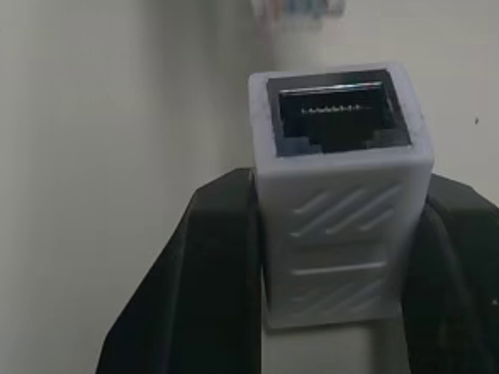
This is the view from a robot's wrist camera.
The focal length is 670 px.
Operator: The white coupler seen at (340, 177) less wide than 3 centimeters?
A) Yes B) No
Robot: A
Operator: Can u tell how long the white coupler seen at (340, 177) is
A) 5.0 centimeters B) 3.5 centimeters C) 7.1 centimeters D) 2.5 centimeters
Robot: B
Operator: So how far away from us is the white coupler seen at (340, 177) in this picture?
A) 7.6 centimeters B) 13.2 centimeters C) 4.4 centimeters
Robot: A
